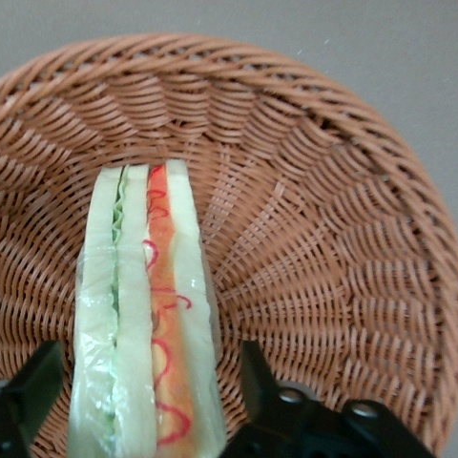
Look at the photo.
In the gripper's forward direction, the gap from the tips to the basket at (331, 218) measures 0.053 m.
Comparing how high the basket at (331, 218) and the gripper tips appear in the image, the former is higher.
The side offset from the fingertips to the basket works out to 0.097 m to the right.
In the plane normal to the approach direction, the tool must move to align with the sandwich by 0.002 m to the left and 0.026 m up.
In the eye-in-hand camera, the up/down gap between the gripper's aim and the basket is 0.053 m up.
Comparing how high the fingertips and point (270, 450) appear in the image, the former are higher.
